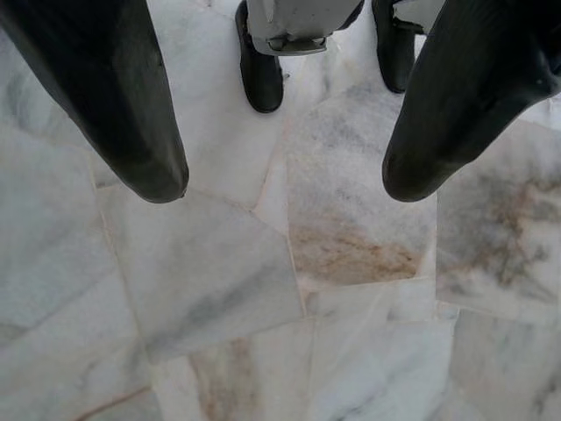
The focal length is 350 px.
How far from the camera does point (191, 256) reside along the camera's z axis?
0.652 m

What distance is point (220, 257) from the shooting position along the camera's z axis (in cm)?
65.9

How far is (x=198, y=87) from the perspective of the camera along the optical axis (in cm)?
61.5

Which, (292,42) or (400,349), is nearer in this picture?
(292,42)

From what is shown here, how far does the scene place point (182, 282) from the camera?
65.5cm

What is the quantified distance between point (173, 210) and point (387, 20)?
20.28 inches

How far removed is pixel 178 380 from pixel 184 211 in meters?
0.329

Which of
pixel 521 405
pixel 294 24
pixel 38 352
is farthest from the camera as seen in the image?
pixel 521 405

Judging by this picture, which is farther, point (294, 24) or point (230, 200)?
point (230, 200)

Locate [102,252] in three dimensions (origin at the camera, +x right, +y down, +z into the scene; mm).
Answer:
(-321, 68, 627)

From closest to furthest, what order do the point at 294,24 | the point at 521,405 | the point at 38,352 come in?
the point at 294,24, the point at 38,352, the point at 521,405

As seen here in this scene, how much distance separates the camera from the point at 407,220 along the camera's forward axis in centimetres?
71.4

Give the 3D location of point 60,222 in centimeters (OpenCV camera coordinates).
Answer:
(-38.7, 1.4, 61.0)

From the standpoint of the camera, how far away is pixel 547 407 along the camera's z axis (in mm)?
840

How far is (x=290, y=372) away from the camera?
704mm

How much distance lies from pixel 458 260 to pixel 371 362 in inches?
11.25

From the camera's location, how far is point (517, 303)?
77.9 centimetres

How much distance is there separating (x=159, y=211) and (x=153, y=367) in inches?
11.86

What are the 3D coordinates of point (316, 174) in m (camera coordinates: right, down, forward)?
(0.068, -0.076, 0.671)

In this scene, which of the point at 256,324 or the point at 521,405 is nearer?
the point at 256,324

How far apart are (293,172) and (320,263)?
187 mm

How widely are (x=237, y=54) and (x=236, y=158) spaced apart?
183mm

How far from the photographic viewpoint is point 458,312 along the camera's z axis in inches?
29.71
